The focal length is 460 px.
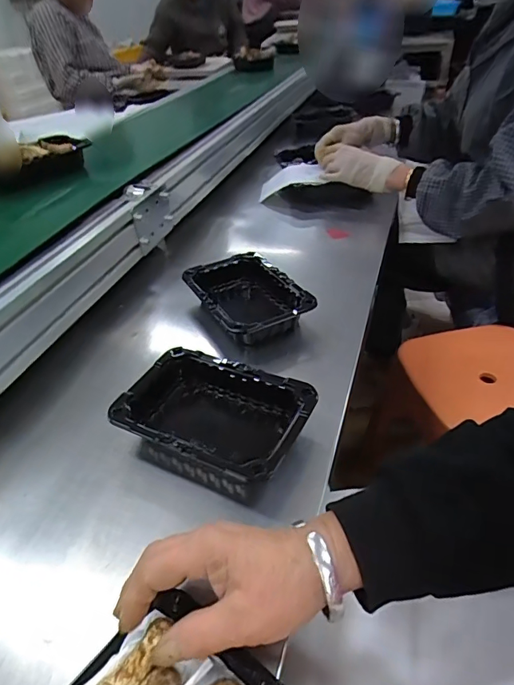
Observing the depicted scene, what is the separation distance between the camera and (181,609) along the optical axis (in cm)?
30.3

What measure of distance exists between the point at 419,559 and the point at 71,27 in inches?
84.08

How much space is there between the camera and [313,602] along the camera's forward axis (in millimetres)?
265

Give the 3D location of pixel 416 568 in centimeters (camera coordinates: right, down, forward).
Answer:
(10.4, 14.8, 29.8)

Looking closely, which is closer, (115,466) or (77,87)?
(115,466)

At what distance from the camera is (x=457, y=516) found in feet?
0.952

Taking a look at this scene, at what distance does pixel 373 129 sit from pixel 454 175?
0.957 feet

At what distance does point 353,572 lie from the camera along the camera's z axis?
0.280 meters

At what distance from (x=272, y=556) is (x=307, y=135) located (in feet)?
4.331

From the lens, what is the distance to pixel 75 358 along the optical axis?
0.581 metres

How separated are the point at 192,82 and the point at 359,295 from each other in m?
1.558

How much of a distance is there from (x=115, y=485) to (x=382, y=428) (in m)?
0.832

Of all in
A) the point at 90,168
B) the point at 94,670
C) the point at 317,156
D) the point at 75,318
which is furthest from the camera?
the point at 90,168

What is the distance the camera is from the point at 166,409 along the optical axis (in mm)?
518

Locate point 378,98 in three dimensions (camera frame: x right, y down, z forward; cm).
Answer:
(43.3, -87.3, 163.1)

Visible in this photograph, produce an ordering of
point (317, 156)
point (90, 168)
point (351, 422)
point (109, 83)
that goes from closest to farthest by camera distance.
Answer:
point (317, 156) → point (351, 422) → point (109, 83) → point (90, 168)

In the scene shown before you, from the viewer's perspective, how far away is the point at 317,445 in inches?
18.24

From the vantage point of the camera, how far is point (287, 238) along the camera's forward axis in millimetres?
892

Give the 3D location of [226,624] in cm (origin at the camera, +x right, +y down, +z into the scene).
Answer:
(-1.7, 15.9, 25.6)

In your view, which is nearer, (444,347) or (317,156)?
(444,347)

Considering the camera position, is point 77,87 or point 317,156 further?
point 77,87

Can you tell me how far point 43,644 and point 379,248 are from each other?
755mm

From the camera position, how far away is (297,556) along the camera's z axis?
0.919ft
